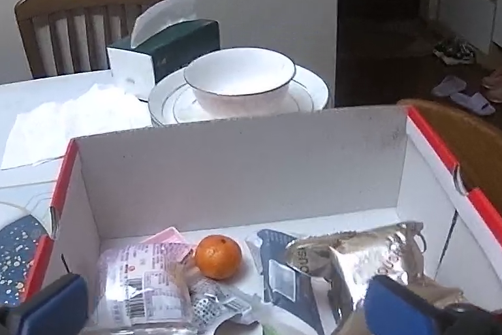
Assuming grippers parked at each side edge of the image and the closer one picks things up, will the right gripper pick up the red shoebox?
yes
Does a band rising from the image's bottom edge touch the orange located at x=219, y=256 before it touches the red shoebox?
yes
Interpolating halfway from the red shoebox toward the orange located at x=219, y=256, is the new point to the right or left of where you started?
left
With y growing downward, would a filter keeping objects whose y is greater than the y of the red shoebox keep the orange located at x=219, y=256?
yes
